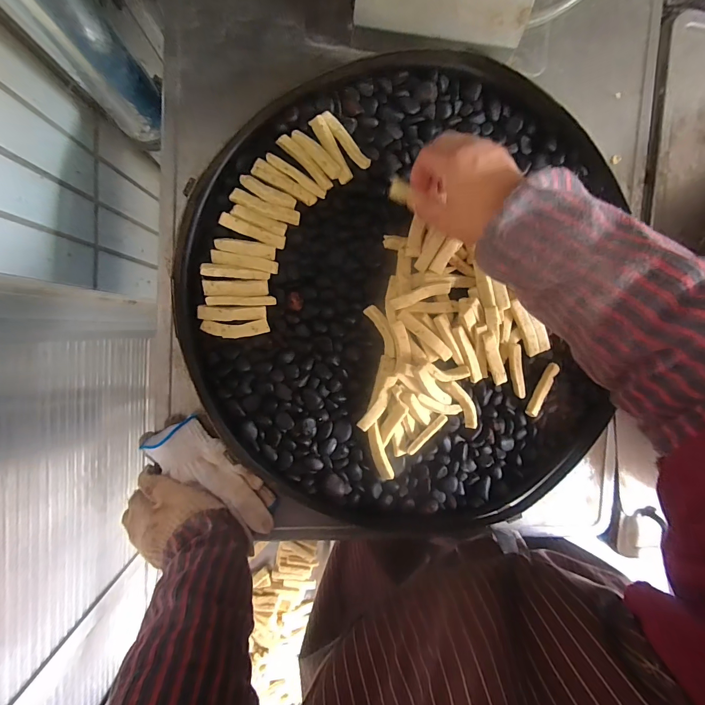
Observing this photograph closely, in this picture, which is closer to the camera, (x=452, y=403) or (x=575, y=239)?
(x=575, y=239)

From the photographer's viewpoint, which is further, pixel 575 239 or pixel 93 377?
pixel 93 377

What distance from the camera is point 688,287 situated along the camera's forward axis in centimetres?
23.7

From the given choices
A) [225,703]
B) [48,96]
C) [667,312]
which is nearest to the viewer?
[667,312]

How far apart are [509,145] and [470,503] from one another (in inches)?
17.81

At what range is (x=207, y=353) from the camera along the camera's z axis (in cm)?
40.7

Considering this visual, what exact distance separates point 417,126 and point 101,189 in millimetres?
487

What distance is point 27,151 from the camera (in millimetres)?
427

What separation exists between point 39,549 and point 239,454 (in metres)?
0.519

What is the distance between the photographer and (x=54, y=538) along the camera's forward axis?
651 mm

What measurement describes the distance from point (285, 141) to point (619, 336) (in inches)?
14.88

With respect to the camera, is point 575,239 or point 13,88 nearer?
point 575,239

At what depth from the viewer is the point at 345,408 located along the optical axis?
0.441 meters

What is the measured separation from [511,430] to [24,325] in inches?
29.09

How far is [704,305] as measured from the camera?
0.765ft

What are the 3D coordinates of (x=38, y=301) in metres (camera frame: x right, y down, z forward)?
(-0.510, -0.084, 0.582)

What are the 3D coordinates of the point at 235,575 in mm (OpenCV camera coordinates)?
(-123, 236, 379)

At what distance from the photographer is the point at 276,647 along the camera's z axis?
2.315 ft

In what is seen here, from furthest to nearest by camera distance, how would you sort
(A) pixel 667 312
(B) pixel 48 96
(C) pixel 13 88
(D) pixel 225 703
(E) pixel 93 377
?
(E) pixel 93 377 → (B) pixel 48 96 → (C) pixel 13 88 → (D) pixel 225 703 → (A) pixel 667 312

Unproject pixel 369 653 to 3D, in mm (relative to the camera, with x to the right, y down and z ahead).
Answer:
(10, 188, 224)

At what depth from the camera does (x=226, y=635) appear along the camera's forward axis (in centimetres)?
31.3

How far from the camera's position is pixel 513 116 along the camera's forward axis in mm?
434

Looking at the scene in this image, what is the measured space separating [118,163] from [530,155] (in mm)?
631
